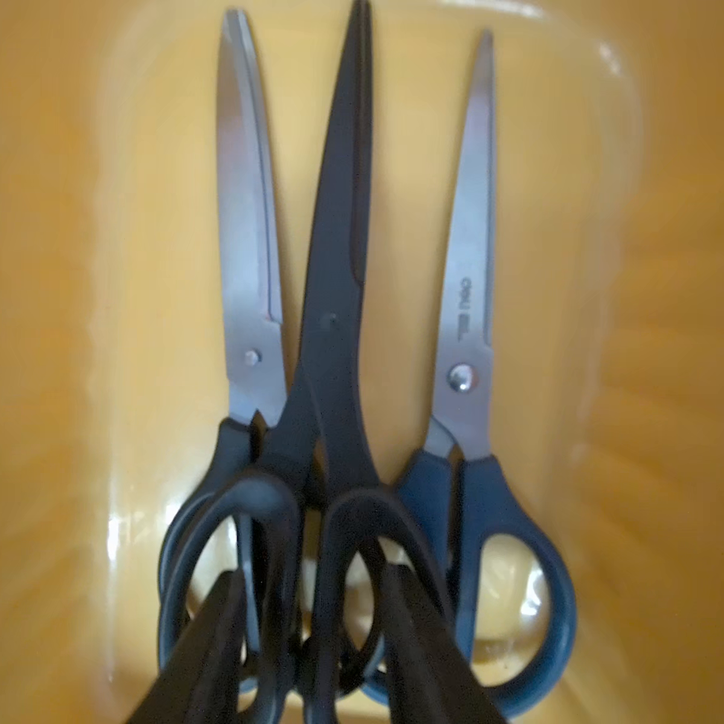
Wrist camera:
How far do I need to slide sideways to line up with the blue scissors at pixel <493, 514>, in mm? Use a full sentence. The lateral offset of the blue scissors at pixel <493, 514> from the gripper fingertips is 48 millimetres right.
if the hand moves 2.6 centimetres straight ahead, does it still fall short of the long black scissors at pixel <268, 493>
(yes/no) No.
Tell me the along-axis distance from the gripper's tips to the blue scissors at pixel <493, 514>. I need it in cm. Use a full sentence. The remaining forward travel before the fingers are even with the blue scissors at pixel <493, 514> is 1.6 centimetres.
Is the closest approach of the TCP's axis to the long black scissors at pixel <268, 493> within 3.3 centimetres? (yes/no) Yes.
